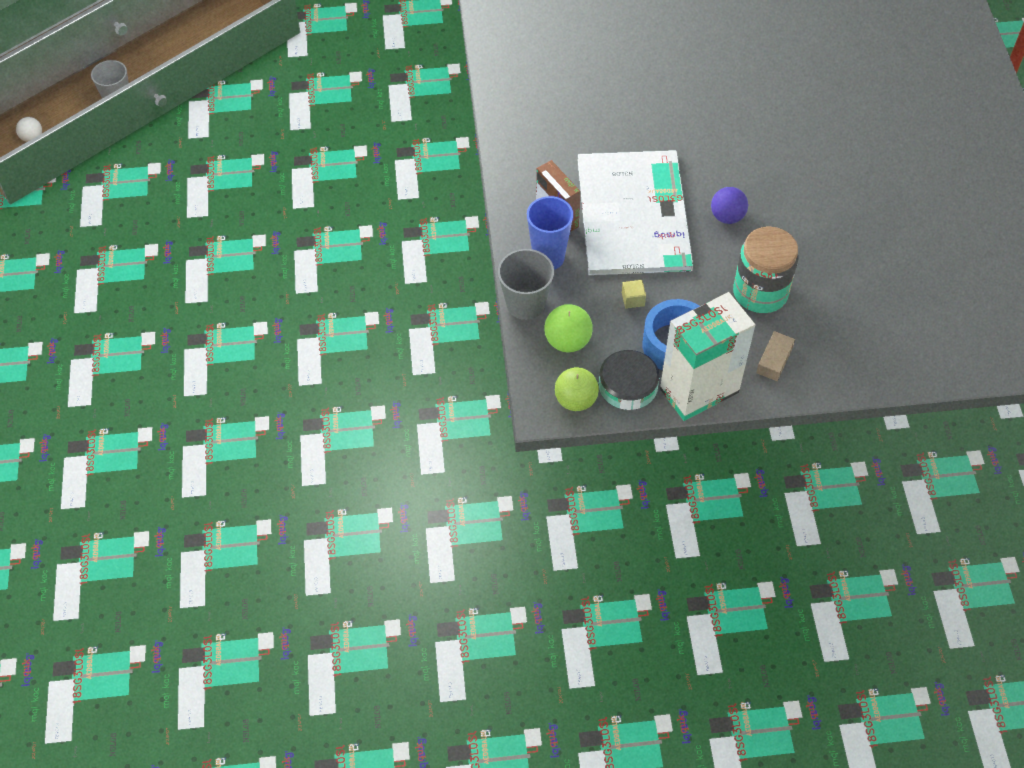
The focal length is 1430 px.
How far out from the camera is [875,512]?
280.1cm

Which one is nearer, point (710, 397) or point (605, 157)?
point (710, 397)

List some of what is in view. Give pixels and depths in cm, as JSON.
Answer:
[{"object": "jar", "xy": [766, 269], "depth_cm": 204.1}, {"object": "cup", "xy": [525, 282], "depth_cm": 214.2}]

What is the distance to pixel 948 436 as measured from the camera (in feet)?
9.49

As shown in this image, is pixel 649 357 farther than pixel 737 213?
No

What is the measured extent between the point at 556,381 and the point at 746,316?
286 mm

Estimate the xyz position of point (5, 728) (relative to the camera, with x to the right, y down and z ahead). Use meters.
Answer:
(-0.910, 0.619, 2.576)

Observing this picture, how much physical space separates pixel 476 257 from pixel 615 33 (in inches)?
31.75

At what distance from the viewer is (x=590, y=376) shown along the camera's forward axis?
6.600 feet

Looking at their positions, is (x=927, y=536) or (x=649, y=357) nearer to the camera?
(x=649, y=357)

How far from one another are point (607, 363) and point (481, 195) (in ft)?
4.17

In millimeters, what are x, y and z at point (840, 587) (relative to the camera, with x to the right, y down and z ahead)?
(623, 386, 2716)

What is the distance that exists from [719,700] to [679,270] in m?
0.87

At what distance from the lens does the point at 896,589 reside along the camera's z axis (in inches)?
106.82

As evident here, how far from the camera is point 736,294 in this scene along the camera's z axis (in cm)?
213.1

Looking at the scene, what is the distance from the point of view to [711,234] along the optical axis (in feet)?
7.25

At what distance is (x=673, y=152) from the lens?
7.489ft

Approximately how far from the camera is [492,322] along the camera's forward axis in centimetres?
304.6
